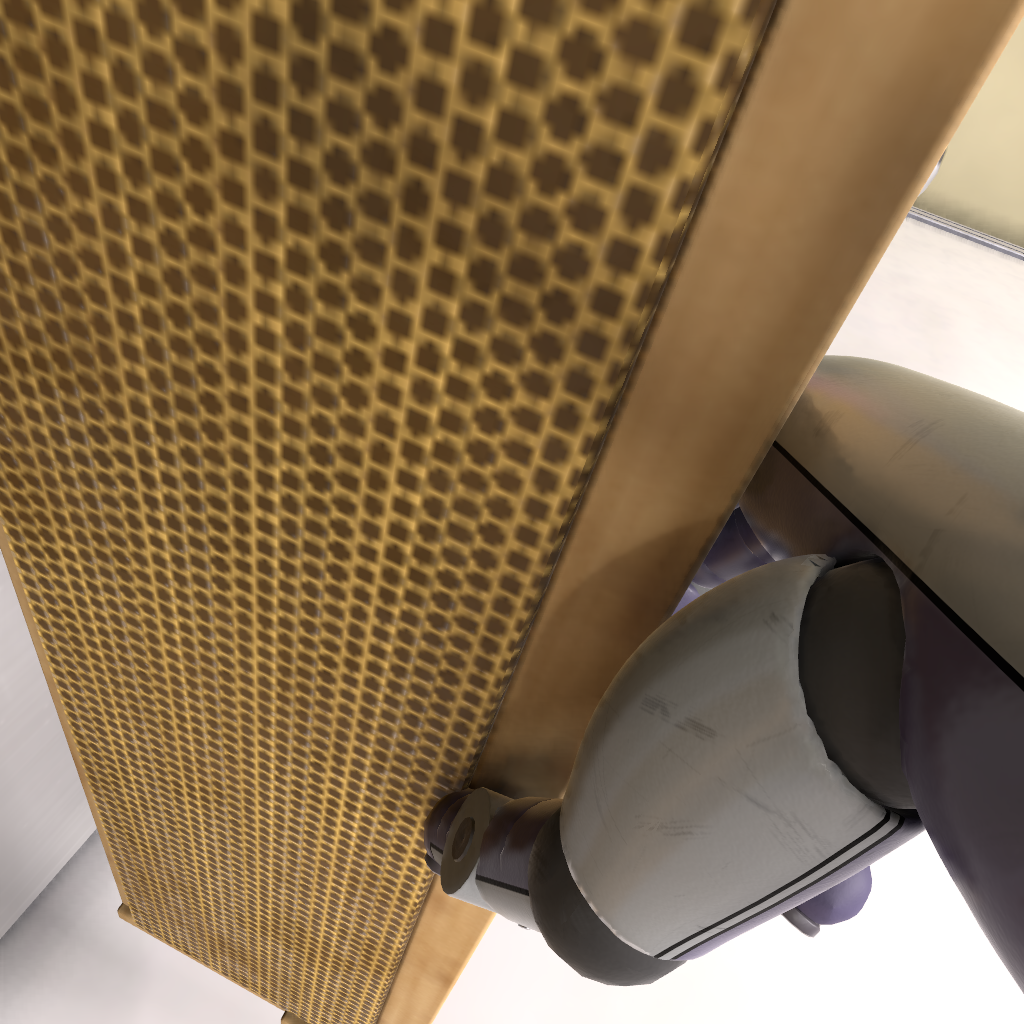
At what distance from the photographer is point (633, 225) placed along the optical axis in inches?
3.22

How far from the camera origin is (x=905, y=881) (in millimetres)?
573

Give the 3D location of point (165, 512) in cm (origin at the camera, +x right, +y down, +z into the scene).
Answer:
(-6.1, 0.0, 14.6)

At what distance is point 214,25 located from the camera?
86 millimetres

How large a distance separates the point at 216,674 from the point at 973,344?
1.269 metres

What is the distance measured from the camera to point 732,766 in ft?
0.267

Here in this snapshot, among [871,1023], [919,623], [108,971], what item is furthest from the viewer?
[871,1023]

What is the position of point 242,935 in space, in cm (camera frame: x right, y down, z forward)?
(-9.7, 15.3, 29.7)

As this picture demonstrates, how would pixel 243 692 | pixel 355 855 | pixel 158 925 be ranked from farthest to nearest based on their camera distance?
pixel 158 925 → pixel 355 855 → pixel 243 692

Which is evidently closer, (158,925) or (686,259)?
(686,259)

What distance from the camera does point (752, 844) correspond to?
83 mm

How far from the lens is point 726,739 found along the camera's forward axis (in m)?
0.081

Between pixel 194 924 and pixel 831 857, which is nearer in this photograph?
pixel 831 857

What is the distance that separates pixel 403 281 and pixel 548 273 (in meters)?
0.018

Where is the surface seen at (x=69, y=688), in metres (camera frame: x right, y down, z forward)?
(-0.115, 0.046, 0.215)

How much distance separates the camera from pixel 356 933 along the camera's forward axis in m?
0.247

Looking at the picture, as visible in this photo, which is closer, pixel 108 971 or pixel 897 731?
pixel 897 731

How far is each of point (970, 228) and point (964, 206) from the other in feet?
0.176

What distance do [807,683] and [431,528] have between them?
0.060 meters

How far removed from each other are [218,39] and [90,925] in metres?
0.500

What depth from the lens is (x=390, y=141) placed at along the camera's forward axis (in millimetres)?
86

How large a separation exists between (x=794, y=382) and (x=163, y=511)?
0.110 meters

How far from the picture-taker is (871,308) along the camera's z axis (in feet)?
3.920
